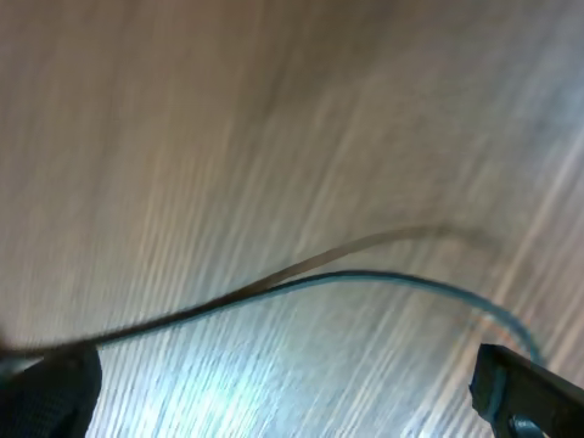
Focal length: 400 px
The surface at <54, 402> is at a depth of 7.7 cm.
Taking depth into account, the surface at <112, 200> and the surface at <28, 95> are 5.4 cm apart.
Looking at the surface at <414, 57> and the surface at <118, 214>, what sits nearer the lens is the surface at <414, 57>.
